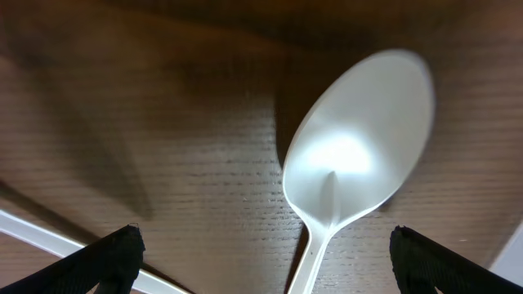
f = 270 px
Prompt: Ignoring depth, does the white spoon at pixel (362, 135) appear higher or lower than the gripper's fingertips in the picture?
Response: higher

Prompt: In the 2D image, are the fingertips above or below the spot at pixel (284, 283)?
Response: above

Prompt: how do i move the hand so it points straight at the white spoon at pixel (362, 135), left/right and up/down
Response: right 1.1 inches, then up 1.7 inches

